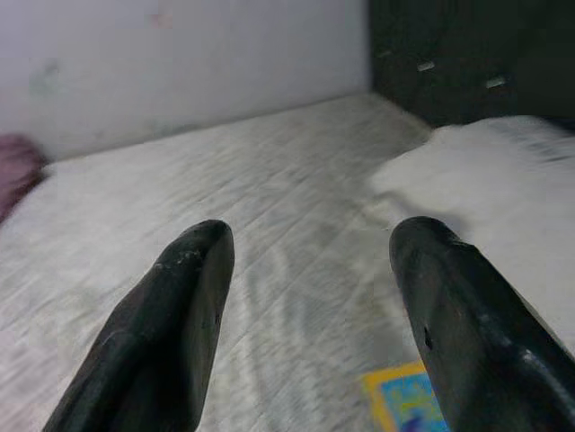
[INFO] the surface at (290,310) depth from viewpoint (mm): 588
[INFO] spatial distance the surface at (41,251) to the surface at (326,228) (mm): 677
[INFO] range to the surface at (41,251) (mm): 863
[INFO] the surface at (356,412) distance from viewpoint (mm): 441
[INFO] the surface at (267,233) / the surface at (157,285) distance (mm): 705
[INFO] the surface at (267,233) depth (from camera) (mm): 769
